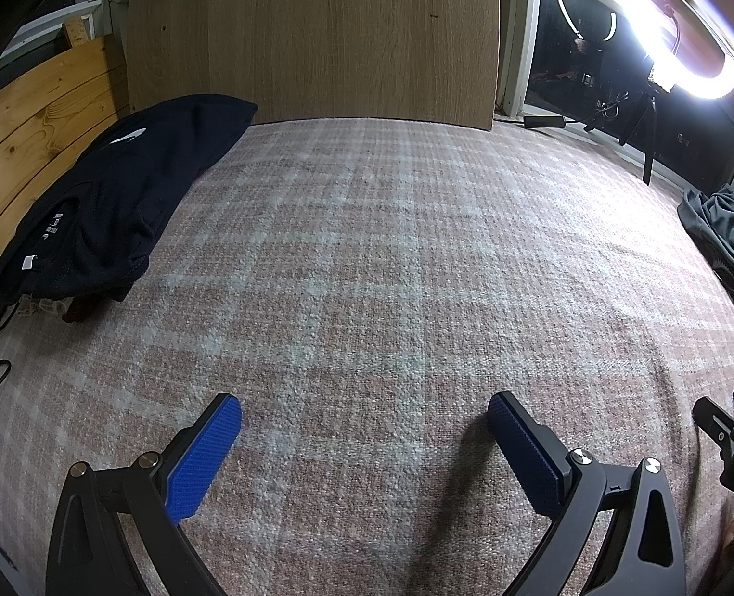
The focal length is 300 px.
Give the depth of pixel (472, 107) relative to the camera. Reply in plain English. Answer: It's 28.0 cm away.
Give the depth of pixel (372, 385) relative to the camera. Reply in plain English. Answer: It's 10.9 cm away.
Give the depth of pixel (251, 505) relative to the camera. Reply in plain English. Answer: It's 7.8 cm away.
Give the depth of pixel (279, 275) relative to the camera. Reply in plain English. Answer: It's 14.4 cm away.
Give the depth of pixel (231, 195) relative to the camera. Reply in plain English. Answer: It's 19.6 cm away.
Give the depth of pixel (316, 344) relative to the camera. Reply in plain English. Answer: It's 12.0 cm away.
What depth does the camera see pixel (366, 102) at? Reply in plain English. Answer: That's 28.3 cm.
How far is pixel (251, 505) away from pixel (372, 385)? Reply in plain English. Answer: ~6.5 cm
